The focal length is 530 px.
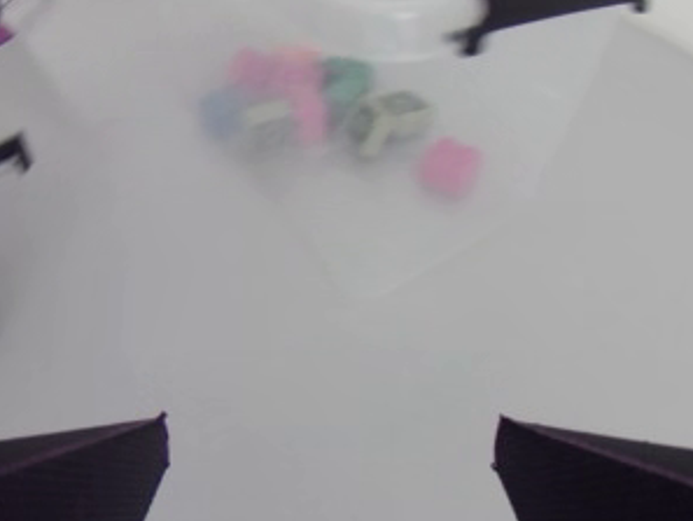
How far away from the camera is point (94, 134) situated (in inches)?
15.60

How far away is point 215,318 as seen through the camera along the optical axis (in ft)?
0.930

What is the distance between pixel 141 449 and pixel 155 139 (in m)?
0.339

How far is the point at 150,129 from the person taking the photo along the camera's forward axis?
0.396 m

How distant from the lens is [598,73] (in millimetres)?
469

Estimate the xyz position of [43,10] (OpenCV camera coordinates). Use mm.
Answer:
(-430, -367, 612)

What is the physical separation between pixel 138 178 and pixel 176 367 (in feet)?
0.529

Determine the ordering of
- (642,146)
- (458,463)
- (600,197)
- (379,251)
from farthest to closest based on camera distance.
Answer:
1. (642,146)
2. (600,197)
3. (379,251)
4. (458,463)

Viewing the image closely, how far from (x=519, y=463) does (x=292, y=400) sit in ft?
0.554

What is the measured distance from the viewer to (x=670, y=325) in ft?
0.921

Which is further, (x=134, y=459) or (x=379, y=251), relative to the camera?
(x=379, y=251)

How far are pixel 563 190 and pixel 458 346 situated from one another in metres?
0.157

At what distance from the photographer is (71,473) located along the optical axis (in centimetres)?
6.9

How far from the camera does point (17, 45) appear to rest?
0.538 m

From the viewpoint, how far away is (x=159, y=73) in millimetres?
455

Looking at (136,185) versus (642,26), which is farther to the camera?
(642,26)

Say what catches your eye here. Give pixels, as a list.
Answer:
- container [521,181]

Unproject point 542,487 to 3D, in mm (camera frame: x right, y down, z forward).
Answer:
(37, 42, 88)
